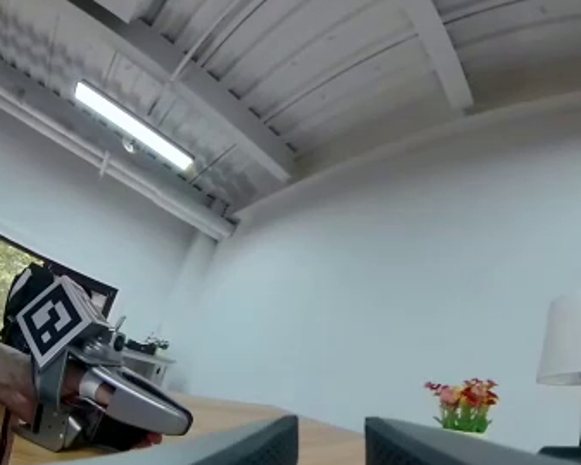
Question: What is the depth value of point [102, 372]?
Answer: 0.6 feet, roughly.

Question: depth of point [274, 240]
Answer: Approximately 8.3 feet.

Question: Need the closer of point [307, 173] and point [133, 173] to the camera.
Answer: Point [307, 173], by the look of it.

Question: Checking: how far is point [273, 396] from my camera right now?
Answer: I'd say 5.1 feet.

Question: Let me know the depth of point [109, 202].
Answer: Around 10.8 feet.

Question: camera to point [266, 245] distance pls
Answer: I'd estimate 8.6 feet.

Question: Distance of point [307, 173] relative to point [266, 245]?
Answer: The distance is about 2.7 feet.

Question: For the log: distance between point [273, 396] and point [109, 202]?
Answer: It's about 10.8 feet.

